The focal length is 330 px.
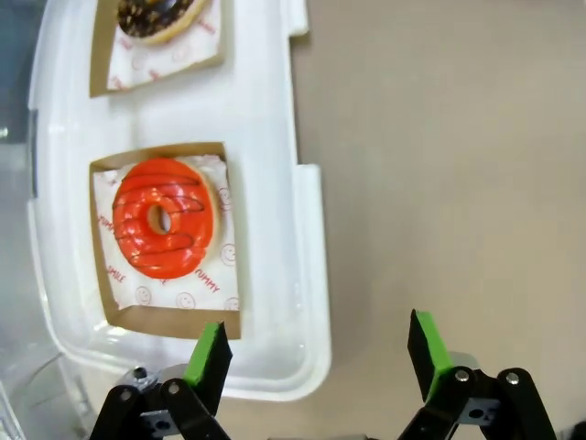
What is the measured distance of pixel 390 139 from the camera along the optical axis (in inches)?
9.16

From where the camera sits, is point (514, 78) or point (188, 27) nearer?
point (514, 78)

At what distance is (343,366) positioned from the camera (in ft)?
0.842

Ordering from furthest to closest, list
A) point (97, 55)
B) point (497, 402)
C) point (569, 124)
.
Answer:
point (97, 55), point (569, 124), point (497, 402)

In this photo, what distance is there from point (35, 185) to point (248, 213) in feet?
0.808

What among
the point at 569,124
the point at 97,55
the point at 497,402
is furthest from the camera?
the point at 97,55

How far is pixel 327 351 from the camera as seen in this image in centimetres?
23.2

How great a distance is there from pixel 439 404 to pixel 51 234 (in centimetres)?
37.8

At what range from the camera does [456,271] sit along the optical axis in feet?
0.762

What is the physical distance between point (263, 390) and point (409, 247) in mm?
165

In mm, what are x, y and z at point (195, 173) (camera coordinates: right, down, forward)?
(-71, -37, 232)

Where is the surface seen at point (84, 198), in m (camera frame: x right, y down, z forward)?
(-0.208, -0.026, 0.286)

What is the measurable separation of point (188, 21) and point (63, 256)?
269 millimetres

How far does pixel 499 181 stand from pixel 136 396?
0.860 feet

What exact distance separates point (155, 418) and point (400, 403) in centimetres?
23.4

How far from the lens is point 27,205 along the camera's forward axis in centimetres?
27.4

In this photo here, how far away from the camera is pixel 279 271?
25.5 centimetres

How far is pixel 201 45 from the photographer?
0.803 ft

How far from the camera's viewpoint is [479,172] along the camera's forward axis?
22.2cm

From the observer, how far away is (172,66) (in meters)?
0.251

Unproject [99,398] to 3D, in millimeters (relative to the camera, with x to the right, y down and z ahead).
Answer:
(-241, 215, 324)

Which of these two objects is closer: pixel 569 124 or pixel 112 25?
pixel 569 124
